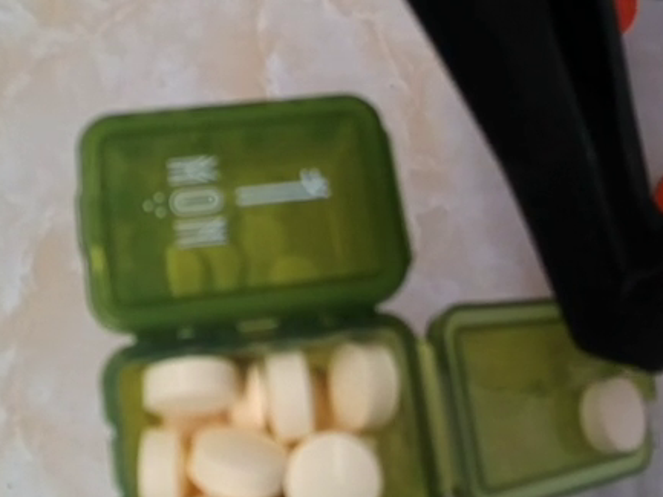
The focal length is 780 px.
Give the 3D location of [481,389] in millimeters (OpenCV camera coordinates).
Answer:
(20, 19, 104)

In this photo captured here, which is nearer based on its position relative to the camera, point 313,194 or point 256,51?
point 313,194

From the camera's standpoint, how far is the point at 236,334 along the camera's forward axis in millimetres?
95

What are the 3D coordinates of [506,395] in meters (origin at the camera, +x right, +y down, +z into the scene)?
(0.024, 0.020, 0.106)

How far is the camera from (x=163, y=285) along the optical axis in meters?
0.091

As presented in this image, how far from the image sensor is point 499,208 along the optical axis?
232 mm

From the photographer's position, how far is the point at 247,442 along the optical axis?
9.3cm

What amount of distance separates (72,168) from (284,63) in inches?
2.74

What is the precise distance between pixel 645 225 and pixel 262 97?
13.6cm

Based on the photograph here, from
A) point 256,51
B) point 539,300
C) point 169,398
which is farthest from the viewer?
point 256,51

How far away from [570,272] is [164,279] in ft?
0.178

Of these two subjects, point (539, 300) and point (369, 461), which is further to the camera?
point (539, 300)

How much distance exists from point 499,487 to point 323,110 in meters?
0.055

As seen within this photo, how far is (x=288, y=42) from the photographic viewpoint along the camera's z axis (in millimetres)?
229

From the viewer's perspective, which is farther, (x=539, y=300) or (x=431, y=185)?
(x=431, y=185)

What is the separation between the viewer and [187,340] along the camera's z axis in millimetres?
94

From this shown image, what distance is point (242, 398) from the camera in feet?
0.312

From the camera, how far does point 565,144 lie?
9.2 centimetres

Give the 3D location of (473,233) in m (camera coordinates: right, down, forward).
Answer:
(0.042, -0.004, 0.228)

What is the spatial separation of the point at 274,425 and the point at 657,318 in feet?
0.174

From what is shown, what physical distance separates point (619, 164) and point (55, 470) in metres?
0.145

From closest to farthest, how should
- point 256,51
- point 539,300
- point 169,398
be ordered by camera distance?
point 169,398 → point 539,300 → point 256,51

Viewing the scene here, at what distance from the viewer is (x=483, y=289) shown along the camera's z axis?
8.79 inches
